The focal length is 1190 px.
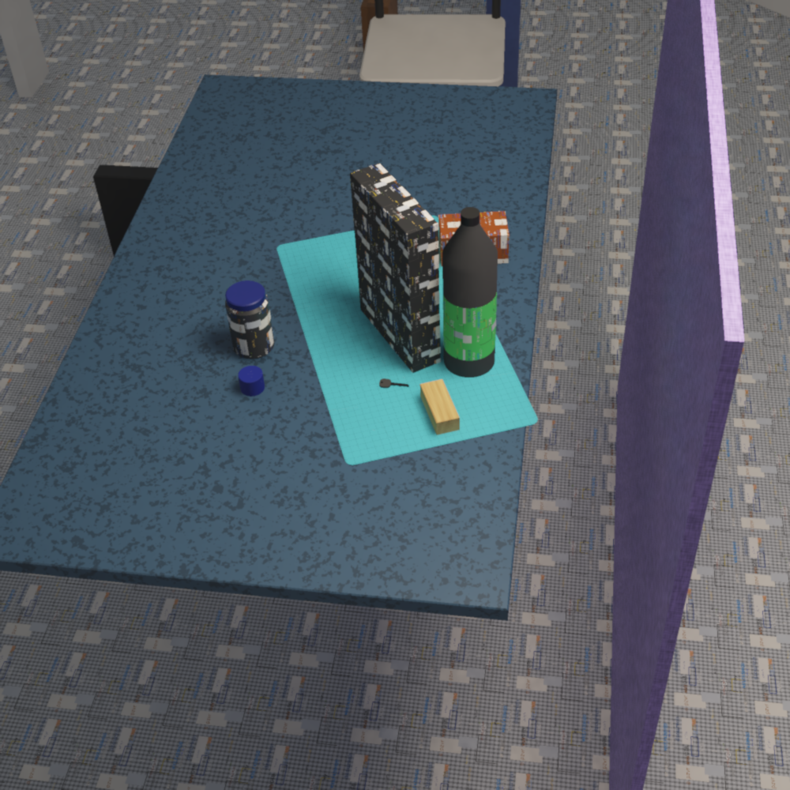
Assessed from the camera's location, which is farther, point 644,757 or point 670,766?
point 670,766

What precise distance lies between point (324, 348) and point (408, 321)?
19.6 centimetres

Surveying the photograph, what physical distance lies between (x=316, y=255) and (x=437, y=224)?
0.481 metres

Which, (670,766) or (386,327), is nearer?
(386,327)

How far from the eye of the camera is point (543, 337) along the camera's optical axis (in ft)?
11.330

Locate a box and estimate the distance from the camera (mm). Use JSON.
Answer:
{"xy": [397, 265], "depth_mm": 1909}

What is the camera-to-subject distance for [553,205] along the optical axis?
3.903m

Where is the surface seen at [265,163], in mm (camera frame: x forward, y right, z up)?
(2501, -273, 485)

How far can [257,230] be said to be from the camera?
7.672ft

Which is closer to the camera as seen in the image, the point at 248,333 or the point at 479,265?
the point at 479,265

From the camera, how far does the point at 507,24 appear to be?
4.162 metres

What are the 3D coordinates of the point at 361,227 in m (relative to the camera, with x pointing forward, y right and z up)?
(1.993, -0.056, 0.280)

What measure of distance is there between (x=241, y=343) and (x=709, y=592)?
1.374 meters

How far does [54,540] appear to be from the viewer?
5.927 feet

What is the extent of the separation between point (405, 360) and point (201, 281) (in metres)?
0.453

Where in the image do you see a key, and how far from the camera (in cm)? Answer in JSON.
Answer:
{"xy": [388, 383], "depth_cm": 201.3}

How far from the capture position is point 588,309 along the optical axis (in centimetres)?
353.4

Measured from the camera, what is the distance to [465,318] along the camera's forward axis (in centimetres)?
192.7

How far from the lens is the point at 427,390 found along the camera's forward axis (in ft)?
6.424
